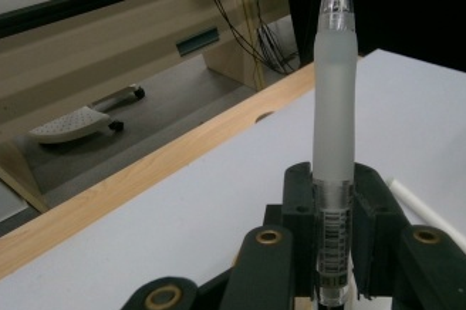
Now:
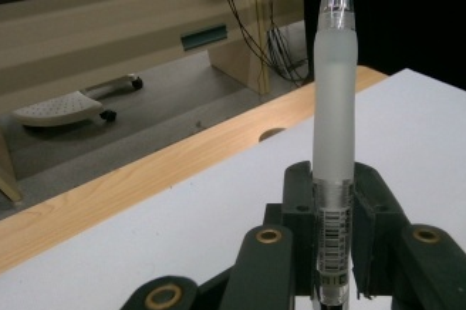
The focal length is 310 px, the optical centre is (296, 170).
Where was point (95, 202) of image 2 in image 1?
[129, 185]
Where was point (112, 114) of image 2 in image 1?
[120, 124]
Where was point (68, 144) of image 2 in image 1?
[83, 156]
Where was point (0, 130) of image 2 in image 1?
[19, 150]
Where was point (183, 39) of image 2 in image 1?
[179, 45]
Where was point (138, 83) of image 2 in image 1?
[140, 92]
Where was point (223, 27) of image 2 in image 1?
[215, 30]
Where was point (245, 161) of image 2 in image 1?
[244, 139]
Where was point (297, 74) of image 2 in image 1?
[290, 67]
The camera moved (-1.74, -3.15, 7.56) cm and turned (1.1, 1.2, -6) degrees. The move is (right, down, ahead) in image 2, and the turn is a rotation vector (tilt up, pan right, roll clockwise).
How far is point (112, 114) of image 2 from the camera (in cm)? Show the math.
In image 1: (120, 124)
Lens distortion: small
With the camera's turn undone = (120, 124) rotated by (-1.1, -1.2, 6) degrees = (117, 111)
Shift in x = 117 - 112 = 5 px, too small to triangulate
Depth by eye ≈ 152.2 cm
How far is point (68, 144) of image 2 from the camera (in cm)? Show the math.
In image 1: (83, 156)
Lens distortion: small
With the camera's turn undone = (83, 156) rotated by (-1.1, -1.2, 6) degrees = (76, 139)
Shift in x = 76 - 68 = 8 px, too small to triangulate
Depth by eye ≈ 141.7 cm
